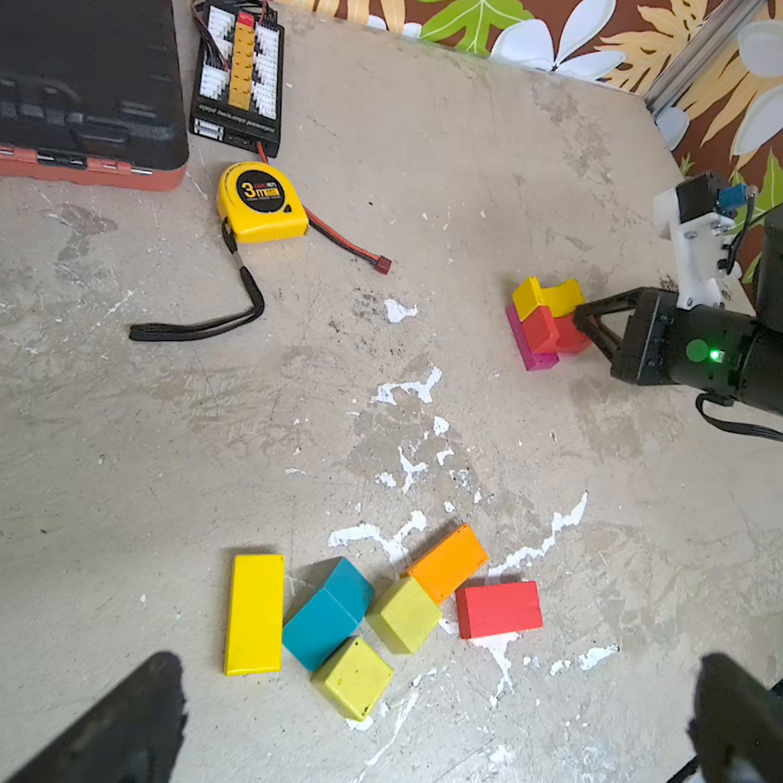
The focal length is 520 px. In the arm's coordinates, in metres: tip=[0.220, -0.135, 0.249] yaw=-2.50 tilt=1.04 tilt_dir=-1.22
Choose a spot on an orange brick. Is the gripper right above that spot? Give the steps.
Orange brick: at (460, 557)
Spot straight below the gripper: (241, 698)
Error right in the image ≈ 0.128 m
Error up in the image ≈ 0.078 m
Image right, in the arm's axes = (cos(yaw), sin(yaw)) = (cos(-2.50), sin(-2.50)) = (-0.801, -0.598)
Image up, in the arm's axes = (-sin(yaw), cos(yaw)) = (0.598, -0.801)
Move = error right * image right + error up * image up = 0.128 * (-0.801, -0.598) + 0.078 * (0.598, -0.801) = (-0.056, -0.139) m
New position = tip + move = (0.220, -0.135) + (-0.056, -0.139) = (0.164, -0.274) m
Length of the move = sqrt((-0.056)^2 + (-0.139)^2) = 0.150 m
Lined up (within 0.02 m)? 0.150 >= 0.02, so no
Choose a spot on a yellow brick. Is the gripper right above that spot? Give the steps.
Yellow brick: at (254, 630)
Spot straight below the gripper: (241, 698)
Error right in the image ≈ 0.000 m
Error up in the image ≈ 0.030 m
Image right, in the arm's axes = (cos(yaw), sin(yaw)) = (cos(-2.50), sin(-2.50)) = (-0.801, -0.598)
Image up, in the arm's axes = (-sin(yaw), cos(yaw)) = (0.598, -0.801)
Move = error right * image right + error up * image up = 0.000 * (-0.801, -0.598) + 0.030 * (0.598, -0.801) = (0.018, -0.024) m
New position = tip + move = (0.220, -0.135) + (0.018, -0.024) = (0.238, -0.159) m
Length of the move = sqrt(0.018^2 + (-0.024)^2) = 0.030 m
Lined up (within 0.02 m)? 0.030 >= 0.02, so no
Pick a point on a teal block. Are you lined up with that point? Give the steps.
Teal block: at (321, 627)
Spot straight below the gripper: (241, 698)
Error right in the image ≈ 0.036 m
Error up in the image ≈ 0.033 m
Image right, in the arm's axes = (cos(yaw), sin(yaw)) = (cos(-2.50), sin(-2.50)) = (-0.801, -0.598)
Image up, in the arm's axes = (-sin(yaw), cos(yaw)) = (0.598, -0.801)
Move = error right * image right + error up * image up = 0.036 * (-0.801, -0.598) + 0.033 * (0.598, -0.801) = (-0.009, -0.048) m
New position = tip + move = (0.220, -0.135) + (-0.009, -0.048) = (0.211, -0.183) m
Length of the move = sqrt((-0.009)^2 + (-0.048)^2) = 0.049 m
Lined up (within 0.02 m)? 0.049 >= 0.02, so no
